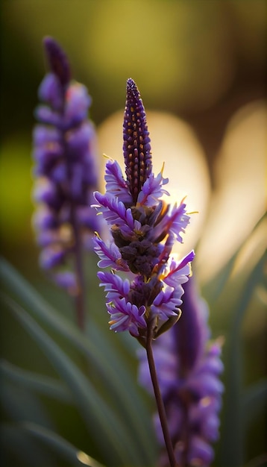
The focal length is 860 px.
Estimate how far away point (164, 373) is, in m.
0.246
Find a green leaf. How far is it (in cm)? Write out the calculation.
Pixel: (60, 446)
Edge pixels: (22, 424), (103, 466)
Apparent size = sqrt((103 - 22)^2 + (466 - 424)^2) = 91 px
Real size: about 2.4 cm
Depth = focal length * real size / apparent size = 860 * 2.4 / 91 = 22.7 cm
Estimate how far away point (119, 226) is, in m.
0.184
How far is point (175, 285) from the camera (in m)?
0.187
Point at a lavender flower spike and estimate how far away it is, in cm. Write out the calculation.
Pixel: (64, 171)
Edge pixels: (53, 39), (73, 295)
Apparent size = sqrt((73 - 53)^2 + (295 - 39)^2) = 257 px
Real size: about 8.9 cm
Depth = focal length * real size / apparent size = 860 * 8.9 / 257 = 29.8 cm
